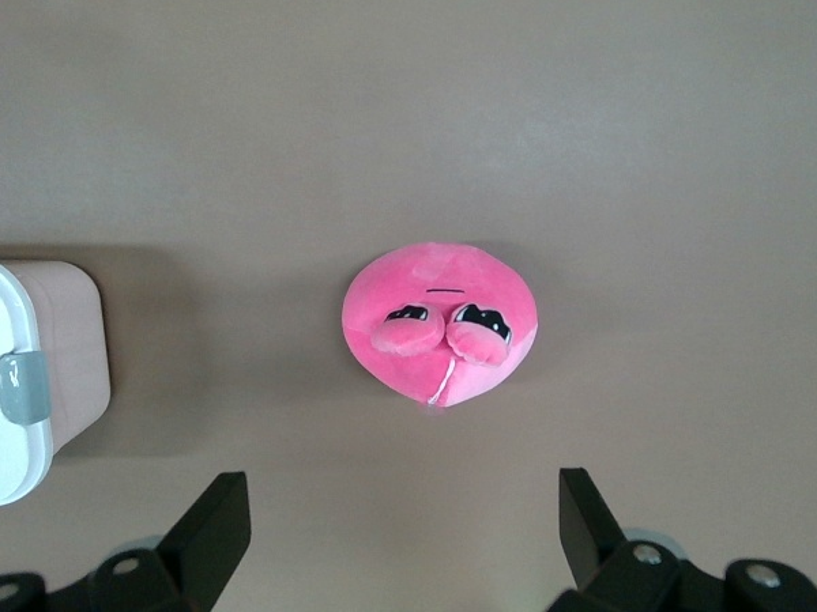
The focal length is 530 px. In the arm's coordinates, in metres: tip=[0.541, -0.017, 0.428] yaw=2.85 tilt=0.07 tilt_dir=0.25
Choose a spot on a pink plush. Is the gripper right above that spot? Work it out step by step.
Pink plush: pixel (440, 320)
Where the gripper would land: (444, 303)
Offset right in the picture ≈ -0.001 m
Offset up in the picture ≈ -0.008 m
Picture right, in the arm's axes = (cos(yaw), sin(yaw)) = (cos(2.85), sin(2.85)) = (-0.958, 0.287)
Picture up, in the arm's axes = (-sin(yaw), cos(yaw)) = (-0.287, -0.958)
Move = offset right × picture right + offset up × picture up = -0.001 × (-0.958, 0.287) + (-0.008) × (-0.287, -0.958) = (0.003, 0.007) m
Goal = tip + move = (0.541, -0.017) + (0.003, 0.007) = (0.544, -0.010) m
Length of the move = √(0.003² + 0.007²) = 0.008 m
Lined up (within 0.02 m)? 0.008 < 0.02, so yes
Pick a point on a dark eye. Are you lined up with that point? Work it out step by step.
Dark eye: pixel (470, 313)
Where the gripper would land: (444, 303)
Offset right in the picture ≈ 0.023 m
Offset up in the picture ≈ -0.004 m
Picture right, in the arm's axes = (cos(yaw), sin(yaw)) = (cos(2.85), sin(2.85)) = (-0.958, 0.287)
Picture up, in the arm's axes = (-sin(yaw), cos(yaw)) = (-0.287, -0.958)
Move = offset right × picture right + offset up × picture up = 0.023 × (-0.958, 0.287) + (-0.004) × (-0.287, -0.958) = (-0.021, 0.010) m
Goal = tip + move = (0.541, -0.017) + (-0.021, 0.010) = (0.520, -0.007) m
Length of the move = √((-0.021)² + 0.010²) = 0.023 m
Lined up (within 0.02 m)? 0.023 ≥ 0.02, so no
